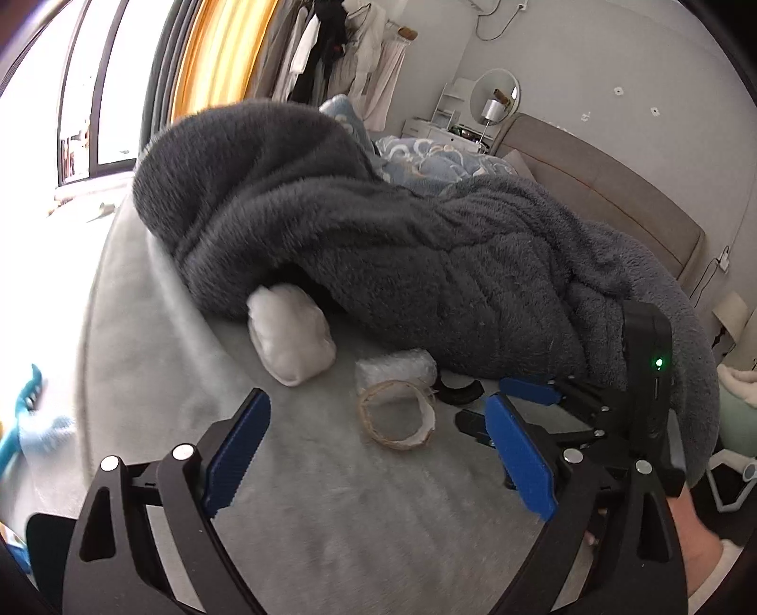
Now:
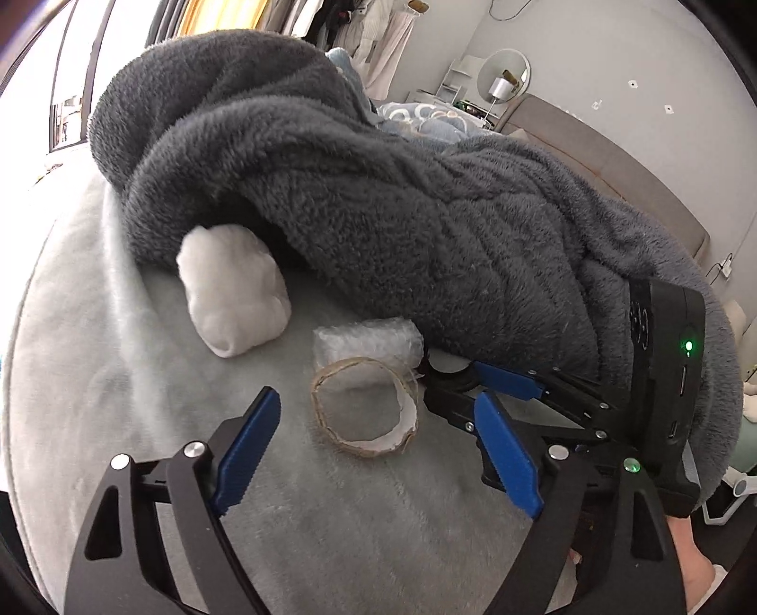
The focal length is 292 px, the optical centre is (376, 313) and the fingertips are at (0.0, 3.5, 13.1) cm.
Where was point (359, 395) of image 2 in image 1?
[392, 407]
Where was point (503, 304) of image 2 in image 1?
[497, 332]
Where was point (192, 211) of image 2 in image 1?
[256, 275]
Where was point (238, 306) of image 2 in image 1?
[301, 348]
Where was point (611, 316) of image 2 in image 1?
[595, 330]
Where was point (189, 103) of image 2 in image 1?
[235, 177]
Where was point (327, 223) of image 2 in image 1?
[363, 285]
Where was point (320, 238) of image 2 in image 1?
[359, 296]
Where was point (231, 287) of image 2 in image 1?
[295, 334]
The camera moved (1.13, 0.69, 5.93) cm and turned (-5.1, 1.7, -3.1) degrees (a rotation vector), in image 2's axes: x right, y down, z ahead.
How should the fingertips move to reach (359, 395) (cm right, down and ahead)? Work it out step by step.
Same point in image 1: (392, 407)
Lens distortion: small
Without the rotation = (392, 407) rotated by (5.1, -1.7, 3.1) degrees = (379, 379)
Shift in x = 379 - 359 = 20 px
Pixels from centre = 379 - 376 = 3 px
Depth = (focal length * move right - pixels from centre * move ahead) / shift = (292 * 1.13 - 3 * 5.93) / 20 = (329.96 - 17.79) / 20 = 312.17 / 20 = 15.6 cm
Right of the camera = (x - centre x) * depth / focal length = (359 - 376) * 15.6 / 292 = -0.9 cm
Down from the camera = (y - centre y) * depth / focal length = (395 - 313) * 15.6 / 292 = 4.4 cm
Offset = (right, down, depth) - fingertips = (-0.9, 4.4, 15.6) - (0.0, 3.5, 13.1) = (-0.9, 0.9, 2.5) cm
Is that point where the fingertips would close? no
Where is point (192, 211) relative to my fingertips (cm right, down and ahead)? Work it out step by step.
Same point in image 1: (256, 275)
Lens distortion: too large to triangulate
Depth: about 12.7 cm
Right of the camera: about -9.9 cm
Down from the camera: about -5.5 cm
Offset = (right, down, depth) - fingertips = (-9.9, -5.5, 12.7) - (0.0, 3.5, 13.1) = (-9.9, -9.0, -0.4) cm
Is that point where the fingertips would close? no
